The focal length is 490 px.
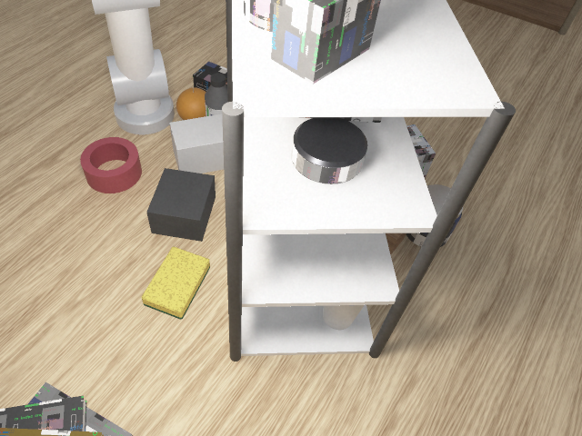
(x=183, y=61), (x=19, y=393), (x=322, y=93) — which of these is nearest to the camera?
(x=322, y=93)

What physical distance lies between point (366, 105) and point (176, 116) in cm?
79.2

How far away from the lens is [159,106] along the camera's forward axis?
3.543ft

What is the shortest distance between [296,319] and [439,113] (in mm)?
486

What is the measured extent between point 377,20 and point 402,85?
10.4cm

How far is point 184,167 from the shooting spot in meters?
0.982

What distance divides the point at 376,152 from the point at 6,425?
615mm

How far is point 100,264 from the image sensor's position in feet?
2.810

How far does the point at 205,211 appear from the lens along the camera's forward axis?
89.6 cm

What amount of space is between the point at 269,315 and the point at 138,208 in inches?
13.41

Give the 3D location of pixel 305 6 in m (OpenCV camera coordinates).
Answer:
(0.010, -0.160, 0.377)

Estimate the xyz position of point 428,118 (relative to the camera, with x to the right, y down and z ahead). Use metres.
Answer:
(0.320, -0.232, 1.179)

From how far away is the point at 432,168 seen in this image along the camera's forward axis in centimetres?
107.6

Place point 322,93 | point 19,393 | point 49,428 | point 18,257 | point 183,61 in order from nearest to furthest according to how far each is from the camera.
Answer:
point 322,93, point 49,428, point 19,393, point 18,257, point 183,61

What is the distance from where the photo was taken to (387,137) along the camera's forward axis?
62.8 centimetres

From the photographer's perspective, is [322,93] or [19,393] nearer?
[322,93]

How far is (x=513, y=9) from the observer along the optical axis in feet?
4.913

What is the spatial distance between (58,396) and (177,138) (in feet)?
1.656

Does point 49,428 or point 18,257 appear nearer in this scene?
point 49,428

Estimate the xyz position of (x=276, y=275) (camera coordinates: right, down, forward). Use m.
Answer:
(-0.020, 0.079, 0.676)

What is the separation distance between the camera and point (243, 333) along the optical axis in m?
0.791

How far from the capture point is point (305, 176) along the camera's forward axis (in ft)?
1.865
